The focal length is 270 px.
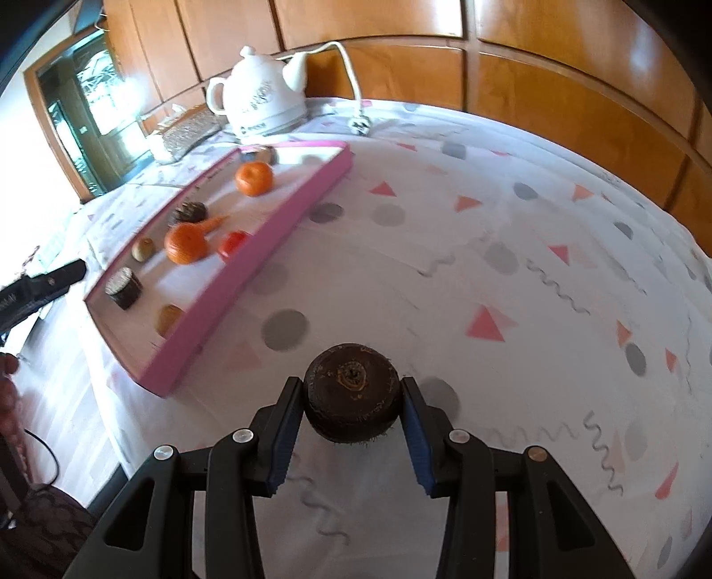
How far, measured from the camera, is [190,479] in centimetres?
6.0

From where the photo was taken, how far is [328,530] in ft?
0.34

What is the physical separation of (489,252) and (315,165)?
220 millimetres

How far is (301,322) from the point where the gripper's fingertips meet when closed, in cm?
6.3

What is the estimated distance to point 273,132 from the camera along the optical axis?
15.58 inches

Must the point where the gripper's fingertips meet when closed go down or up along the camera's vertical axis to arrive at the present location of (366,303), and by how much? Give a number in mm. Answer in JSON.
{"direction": "up", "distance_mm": 41}

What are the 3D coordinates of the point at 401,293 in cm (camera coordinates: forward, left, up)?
(18.0, -3.4, 1.1)

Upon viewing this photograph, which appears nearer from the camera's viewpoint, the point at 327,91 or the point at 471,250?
the point at 471,250

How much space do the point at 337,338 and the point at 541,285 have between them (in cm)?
15.9

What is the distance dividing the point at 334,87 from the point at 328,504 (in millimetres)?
603

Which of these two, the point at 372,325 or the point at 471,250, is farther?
the point at 471,250

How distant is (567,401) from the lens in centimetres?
12.3

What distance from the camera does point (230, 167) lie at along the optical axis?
0.32 metres

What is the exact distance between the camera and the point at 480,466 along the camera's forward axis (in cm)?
6.1

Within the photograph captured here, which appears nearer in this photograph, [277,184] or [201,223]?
[201,223]

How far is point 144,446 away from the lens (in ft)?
0.44

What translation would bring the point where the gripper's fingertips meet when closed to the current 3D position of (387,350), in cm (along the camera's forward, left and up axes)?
(2.9, -2.1, 1.3)

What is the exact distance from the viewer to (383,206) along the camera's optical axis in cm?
23.4

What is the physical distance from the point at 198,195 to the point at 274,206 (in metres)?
0.14

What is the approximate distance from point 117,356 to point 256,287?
4.90 inches

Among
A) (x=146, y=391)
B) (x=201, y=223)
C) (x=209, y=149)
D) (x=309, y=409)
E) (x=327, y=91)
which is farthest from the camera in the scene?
(x=209, y=149)

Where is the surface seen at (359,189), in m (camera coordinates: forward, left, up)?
(0.253, -0.010, 0.119)

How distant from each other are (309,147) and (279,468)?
32.2cm

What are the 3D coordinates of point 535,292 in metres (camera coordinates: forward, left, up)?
(0.169, -0.138, 0.014)

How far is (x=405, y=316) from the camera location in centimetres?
16.9

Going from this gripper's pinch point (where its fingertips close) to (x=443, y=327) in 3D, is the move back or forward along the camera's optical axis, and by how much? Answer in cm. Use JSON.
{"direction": "forward", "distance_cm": 3.3}

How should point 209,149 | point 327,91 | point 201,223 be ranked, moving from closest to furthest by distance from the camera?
point 201,223 → point 327,91 → point 209,149
